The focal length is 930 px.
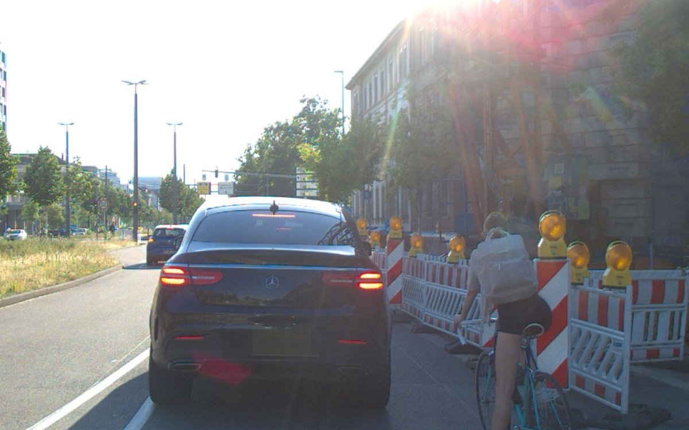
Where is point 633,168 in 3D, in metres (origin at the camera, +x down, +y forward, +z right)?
(-0.78, 16.39, 5.00)

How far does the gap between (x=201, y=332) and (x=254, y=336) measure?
40cm

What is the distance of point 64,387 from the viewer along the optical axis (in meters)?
8.37

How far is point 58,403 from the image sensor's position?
767cm

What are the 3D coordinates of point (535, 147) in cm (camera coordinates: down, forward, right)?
(-122, 1769, 359)

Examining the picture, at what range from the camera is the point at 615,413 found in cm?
748

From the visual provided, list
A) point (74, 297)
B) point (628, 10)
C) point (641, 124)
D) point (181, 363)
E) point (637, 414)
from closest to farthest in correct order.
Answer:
point (181, 363), point (637, 414), point (628, 10), point (641, 124), point (74, 297)

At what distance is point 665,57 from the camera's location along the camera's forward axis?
12.1 metres

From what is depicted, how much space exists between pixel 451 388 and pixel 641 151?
8.81m

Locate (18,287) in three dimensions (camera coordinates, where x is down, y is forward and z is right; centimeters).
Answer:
(141, 1850, -663)

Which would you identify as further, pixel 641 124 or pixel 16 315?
pixel 641 124

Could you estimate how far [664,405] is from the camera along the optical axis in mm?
8370

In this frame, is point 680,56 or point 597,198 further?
point 597,198

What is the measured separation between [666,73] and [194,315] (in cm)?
769

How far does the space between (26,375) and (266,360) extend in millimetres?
3406

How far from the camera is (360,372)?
7.13 meters

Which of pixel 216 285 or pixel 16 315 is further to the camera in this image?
pixel 16 315

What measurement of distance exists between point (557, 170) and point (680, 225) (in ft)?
25.1

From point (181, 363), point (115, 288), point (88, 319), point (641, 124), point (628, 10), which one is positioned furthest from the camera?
point (115, 288)

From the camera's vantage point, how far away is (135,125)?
2866 inches

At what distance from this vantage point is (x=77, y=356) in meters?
10.3

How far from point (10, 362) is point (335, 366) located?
4507mm

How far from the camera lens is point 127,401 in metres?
7.88
